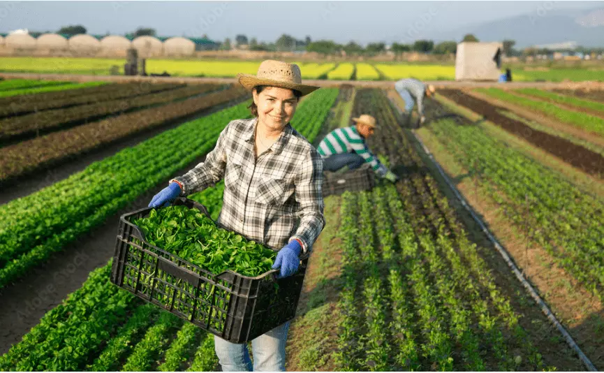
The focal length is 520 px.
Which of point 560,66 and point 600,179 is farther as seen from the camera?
point 560,66

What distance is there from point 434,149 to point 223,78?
3111 cm

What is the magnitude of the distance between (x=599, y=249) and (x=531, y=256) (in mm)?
930

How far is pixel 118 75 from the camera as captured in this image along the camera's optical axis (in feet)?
143

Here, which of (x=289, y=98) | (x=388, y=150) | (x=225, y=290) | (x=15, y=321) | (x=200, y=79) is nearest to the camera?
(x=225, y=290)

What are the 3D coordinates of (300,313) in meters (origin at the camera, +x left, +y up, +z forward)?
(0.02, -1.44, 5.94)

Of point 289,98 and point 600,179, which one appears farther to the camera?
point 600,179

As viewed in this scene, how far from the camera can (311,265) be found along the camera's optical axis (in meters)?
7.35

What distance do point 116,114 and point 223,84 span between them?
59.8ft

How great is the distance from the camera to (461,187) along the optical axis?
11680mm

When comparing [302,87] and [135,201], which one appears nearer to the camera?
[302,87]

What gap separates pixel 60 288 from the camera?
6.56 meters

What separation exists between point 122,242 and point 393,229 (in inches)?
250

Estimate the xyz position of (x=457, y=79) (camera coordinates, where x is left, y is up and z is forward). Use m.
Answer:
(-13.43, 9.24, 45.12)

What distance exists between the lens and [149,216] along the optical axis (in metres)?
3.00

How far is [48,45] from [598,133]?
75633 mm

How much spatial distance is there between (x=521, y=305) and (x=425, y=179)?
5623mm

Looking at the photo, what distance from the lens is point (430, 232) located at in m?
8.45

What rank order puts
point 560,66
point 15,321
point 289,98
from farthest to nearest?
1. point 560,66
2. point 15,321
3. point 289,98

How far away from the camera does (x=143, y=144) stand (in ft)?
44.7

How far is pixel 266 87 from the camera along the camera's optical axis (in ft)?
9.48

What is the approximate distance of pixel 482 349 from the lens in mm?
5285

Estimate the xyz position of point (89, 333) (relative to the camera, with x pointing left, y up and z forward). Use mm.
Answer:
(2030, -1406, 5004)
